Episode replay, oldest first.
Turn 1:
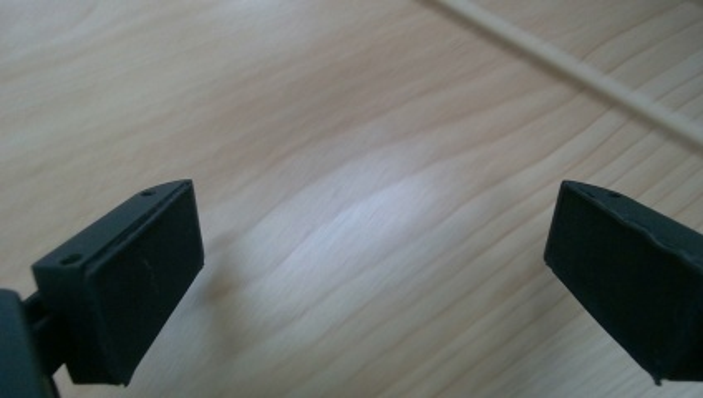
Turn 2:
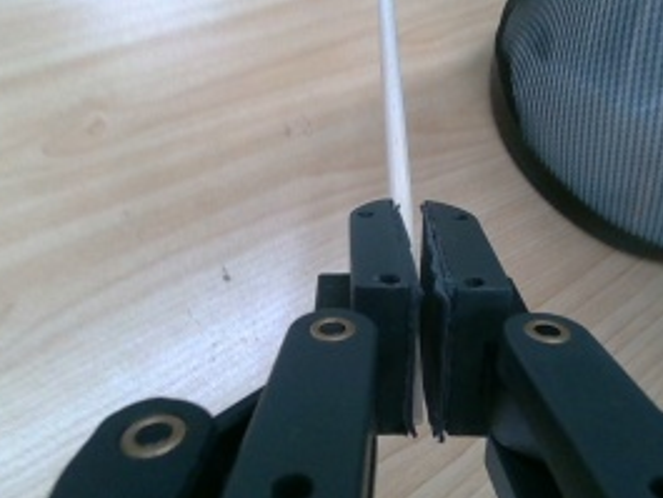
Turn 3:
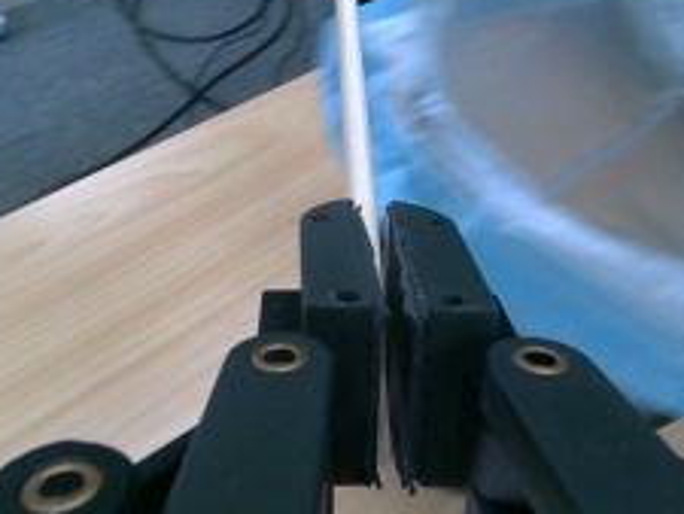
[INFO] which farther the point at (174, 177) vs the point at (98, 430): The point at (174, 177).
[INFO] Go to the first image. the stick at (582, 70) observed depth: 14.3 cm.
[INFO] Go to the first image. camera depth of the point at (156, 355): 9.9 cm.
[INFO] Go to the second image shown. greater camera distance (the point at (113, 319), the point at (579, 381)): The point at (113, 319).
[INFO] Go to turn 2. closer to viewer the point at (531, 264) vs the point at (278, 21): The point at (531, 264).
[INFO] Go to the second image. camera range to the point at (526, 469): 7.3 cm.
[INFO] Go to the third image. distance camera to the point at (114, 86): 146.4 cm.
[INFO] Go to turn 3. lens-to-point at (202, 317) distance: 47.8 cm.
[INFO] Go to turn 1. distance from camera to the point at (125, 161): 11.9 cm.
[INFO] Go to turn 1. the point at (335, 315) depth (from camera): 10.6 cm.
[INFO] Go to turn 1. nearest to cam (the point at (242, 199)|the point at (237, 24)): The point at (242, 199).
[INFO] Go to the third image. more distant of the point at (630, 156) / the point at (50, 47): The point at (50, 47).
